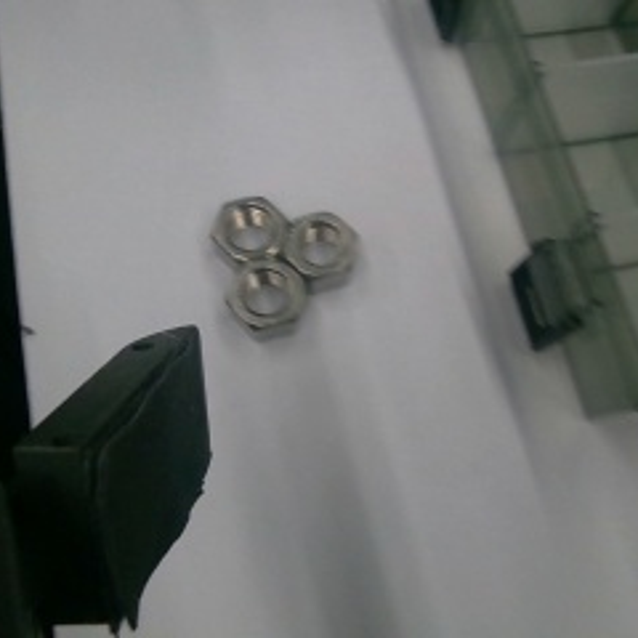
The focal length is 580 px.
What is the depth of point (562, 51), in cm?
21.8
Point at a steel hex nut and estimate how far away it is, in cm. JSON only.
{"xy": [251, 224], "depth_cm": 18.3}
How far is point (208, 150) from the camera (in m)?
0.19
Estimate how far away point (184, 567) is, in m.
0.15
